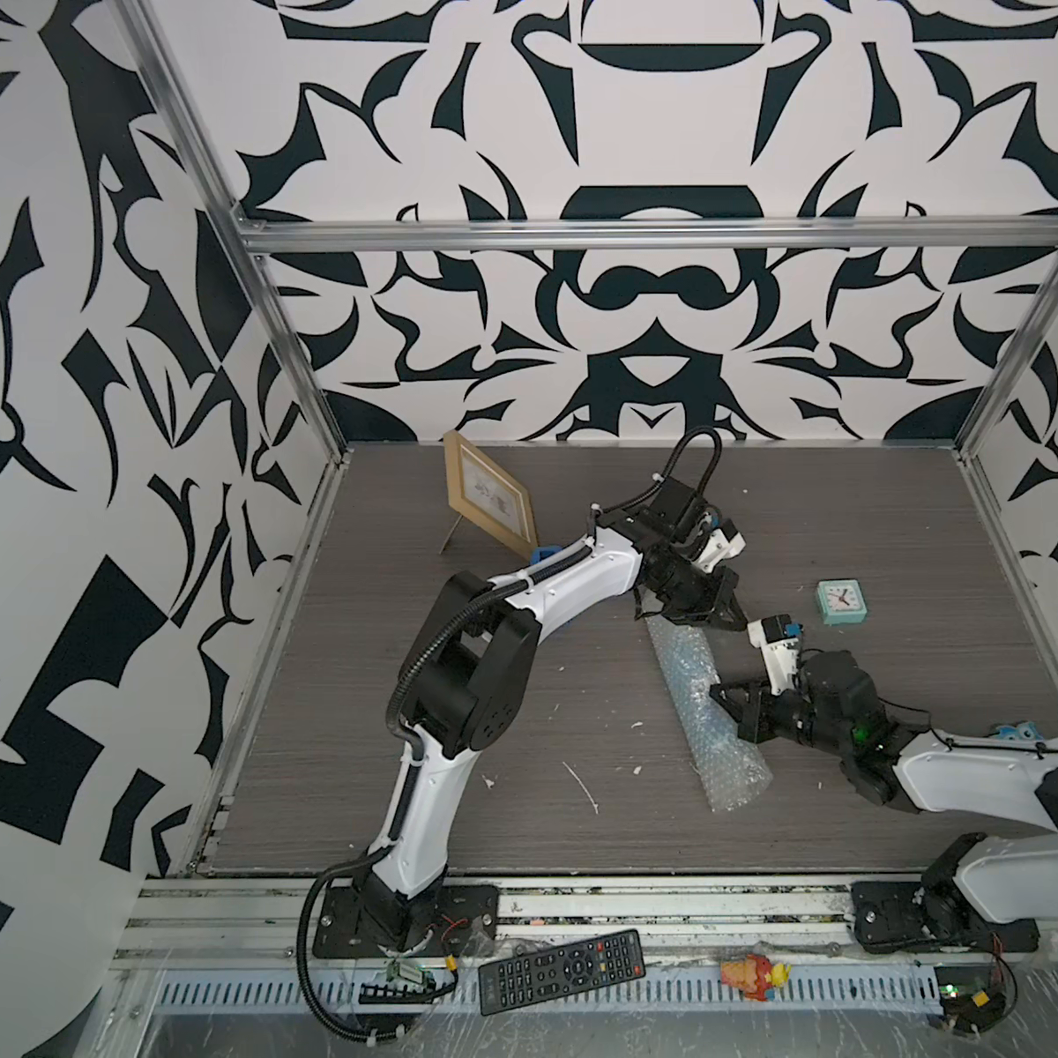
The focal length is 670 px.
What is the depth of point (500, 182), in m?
0.901
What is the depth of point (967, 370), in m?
1.147
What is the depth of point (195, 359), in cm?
88.2
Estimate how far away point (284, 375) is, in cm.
109.5
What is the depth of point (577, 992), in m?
0.709
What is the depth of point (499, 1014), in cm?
69.1
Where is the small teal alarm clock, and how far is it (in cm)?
(841, 601), 100.2 cm
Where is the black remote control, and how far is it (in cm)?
(559, 970), 71.1 cm
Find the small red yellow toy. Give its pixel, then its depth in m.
(754, 977), 0.694 m
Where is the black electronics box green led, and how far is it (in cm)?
(972, 998), 71.6 cm
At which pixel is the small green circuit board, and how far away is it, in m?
(398, 970), 0.698 m
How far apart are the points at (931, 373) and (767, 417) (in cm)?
28.6
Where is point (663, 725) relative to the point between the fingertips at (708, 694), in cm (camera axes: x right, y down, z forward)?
-5.6, 5.0, 3.2
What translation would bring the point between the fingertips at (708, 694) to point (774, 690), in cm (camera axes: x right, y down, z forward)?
6.6, -2.7, -8.6
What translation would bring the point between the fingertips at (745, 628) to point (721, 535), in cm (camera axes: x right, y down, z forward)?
-3.4, -12.3, -1.7
